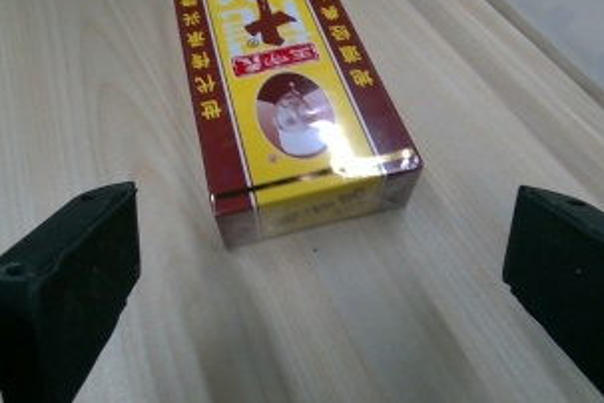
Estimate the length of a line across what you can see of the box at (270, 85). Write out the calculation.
Physical size ≈ 5.5 cm
Opposite edges: (193, 103), (370, 62)
Size in pixels = √((370 - 193)² + (103 - 62)²) = 182 px
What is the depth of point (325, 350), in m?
0.12
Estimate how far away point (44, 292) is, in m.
0.06
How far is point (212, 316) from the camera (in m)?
0.12
